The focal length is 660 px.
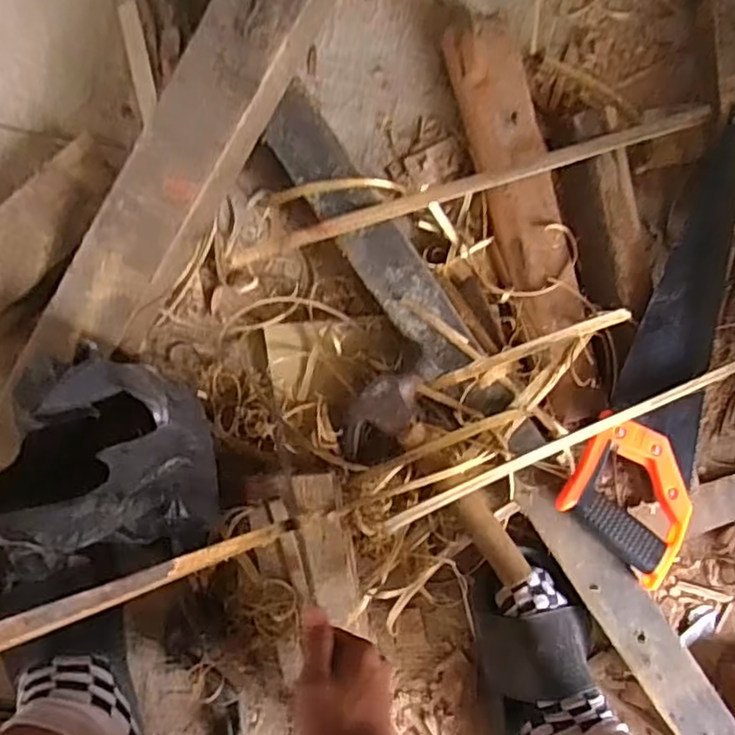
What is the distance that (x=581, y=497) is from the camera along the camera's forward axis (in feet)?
1.824

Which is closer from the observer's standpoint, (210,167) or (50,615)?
(50,615)

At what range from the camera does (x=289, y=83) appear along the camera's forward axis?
61.2 cm

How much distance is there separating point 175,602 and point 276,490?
0.181 meters

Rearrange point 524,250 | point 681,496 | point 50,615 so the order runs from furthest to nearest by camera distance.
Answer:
point 524,250, point 681,496, point 50,615

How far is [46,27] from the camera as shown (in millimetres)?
687

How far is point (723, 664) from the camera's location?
0.613 meters

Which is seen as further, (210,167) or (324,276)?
(324,276)

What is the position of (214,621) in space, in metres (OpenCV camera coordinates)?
(-0.147, 0.246, 0.619)

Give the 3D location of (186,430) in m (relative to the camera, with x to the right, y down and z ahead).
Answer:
(-0.125, 0.048, 0.478)

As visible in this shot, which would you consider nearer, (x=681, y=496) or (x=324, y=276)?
(x=681, y=496)

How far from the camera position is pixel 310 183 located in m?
0.614

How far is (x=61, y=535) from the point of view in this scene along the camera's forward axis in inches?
18.93

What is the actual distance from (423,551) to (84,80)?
52.4 centimetres

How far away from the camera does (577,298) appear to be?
0.616 metres

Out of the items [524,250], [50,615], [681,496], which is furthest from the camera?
[524,250]

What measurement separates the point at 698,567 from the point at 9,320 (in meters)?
0.702

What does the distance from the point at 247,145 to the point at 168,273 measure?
0.416 ft

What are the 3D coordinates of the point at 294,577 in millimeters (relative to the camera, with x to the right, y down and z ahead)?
(-63, 184, 556)

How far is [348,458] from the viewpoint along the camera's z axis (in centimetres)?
59.8

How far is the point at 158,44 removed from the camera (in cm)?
68.1

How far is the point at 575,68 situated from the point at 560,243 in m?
0.183

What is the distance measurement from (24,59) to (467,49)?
15.51 inches
